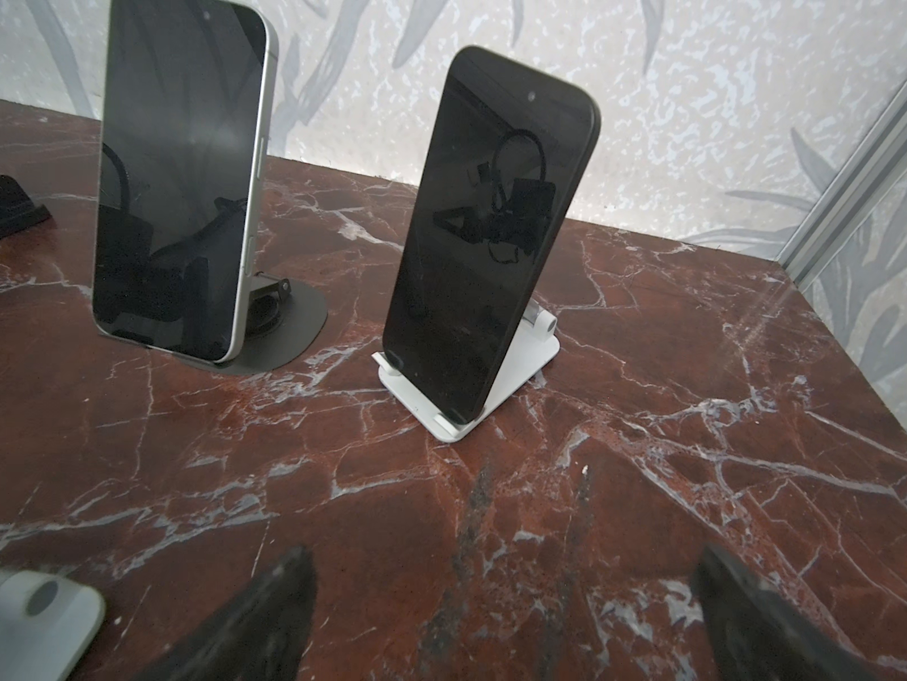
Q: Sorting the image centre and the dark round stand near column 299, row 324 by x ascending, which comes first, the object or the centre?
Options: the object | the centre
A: the object
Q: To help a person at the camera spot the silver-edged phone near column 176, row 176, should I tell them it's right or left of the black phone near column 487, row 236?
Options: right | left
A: left
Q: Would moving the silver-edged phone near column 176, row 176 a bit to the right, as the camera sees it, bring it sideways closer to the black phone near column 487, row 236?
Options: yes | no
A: yes
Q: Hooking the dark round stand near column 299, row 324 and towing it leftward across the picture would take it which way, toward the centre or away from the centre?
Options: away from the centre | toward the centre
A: away from the centre
